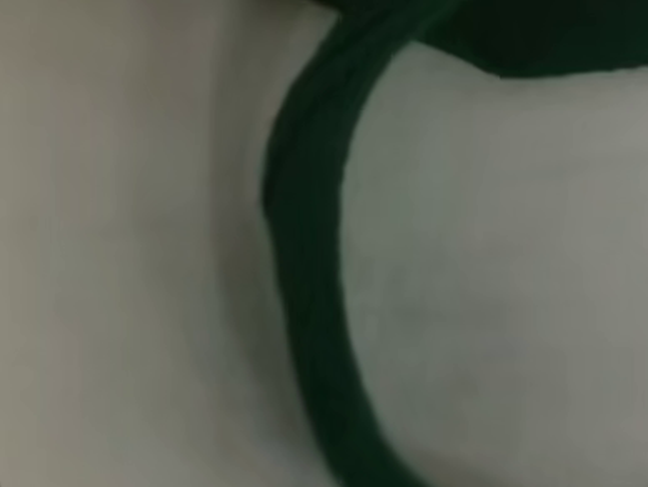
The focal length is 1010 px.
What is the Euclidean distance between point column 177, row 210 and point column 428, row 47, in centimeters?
6.2
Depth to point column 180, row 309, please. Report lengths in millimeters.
216
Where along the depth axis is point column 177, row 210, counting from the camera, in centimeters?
21.3
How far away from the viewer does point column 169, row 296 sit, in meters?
0.216
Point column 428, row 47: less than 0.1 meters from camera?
No.
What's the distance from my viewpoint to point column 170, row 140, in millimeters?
210
